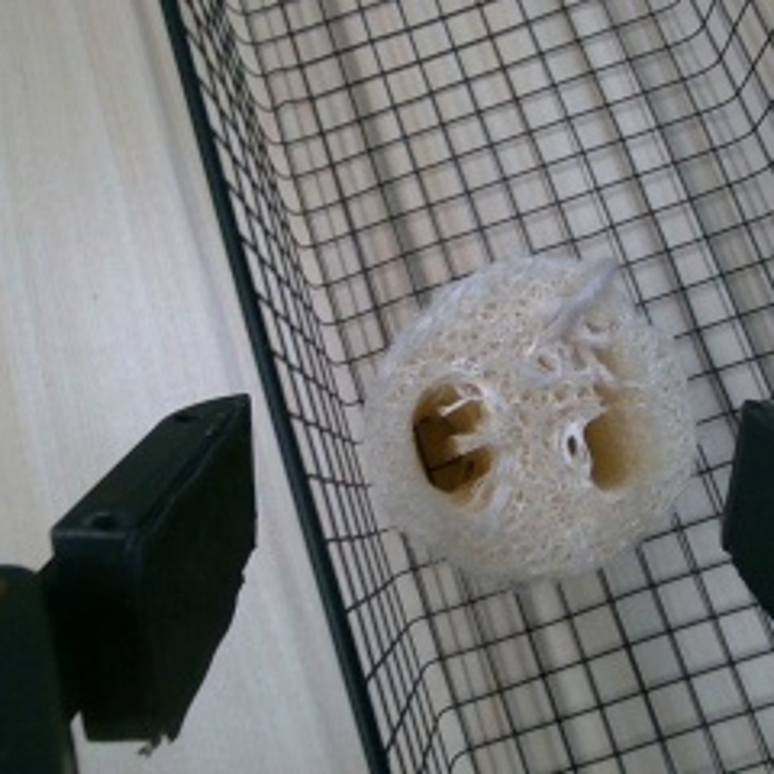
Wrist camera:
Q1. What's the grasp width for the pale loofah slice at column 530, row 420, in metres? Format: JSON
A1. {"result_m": 0.061}

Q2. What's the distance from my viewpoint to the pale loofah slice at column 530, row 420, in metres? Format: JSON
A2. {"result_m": 0.130}

